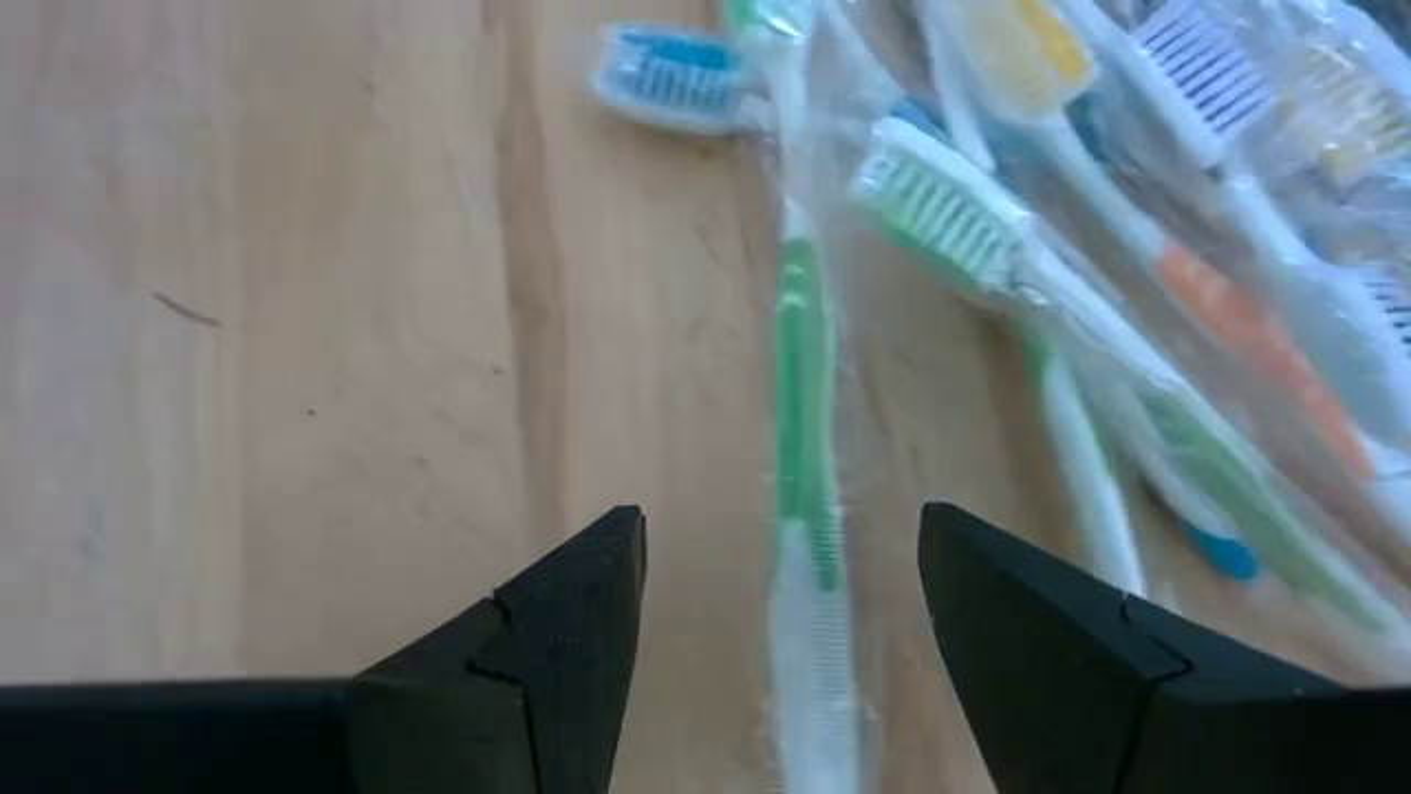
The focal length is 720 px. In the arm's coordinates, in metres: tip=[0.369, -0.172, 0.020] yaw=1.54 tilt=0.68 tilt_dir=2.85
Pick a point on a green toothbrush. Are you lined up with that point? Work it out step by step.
Green toothbrush: pixel (799, 442)
Spot straight below the gripper: (742, 545)
Offset right in the picture ≈ 0.008 m
Offset up in the picture ≈ 0.017 m
Picture right, in the arm's axes = (cos(yaw), sin(yaw)) = (cos(1.54), sin(1.54)) = (0.031, 1.000)
Picture up, in the arm's axes = (-sin(yaw), cos(yaw)) = (-1.000, 0.031)
Move = offset right × picture right + offset up × picture up = 0.008 × (0.031, 1.000) + 0.017 × (-1.000, 0.031) = (-0.017, 0.009) m
Goal = tip + move = (0.369, -0.172) + (-0.017, 0.009) = (0.352, -0.163) m
Length of the move = √((-0.017)² + 0.009²) = 0.019 m
Lined up (within 0.02 m)? 0.019 < 0.02, so yes
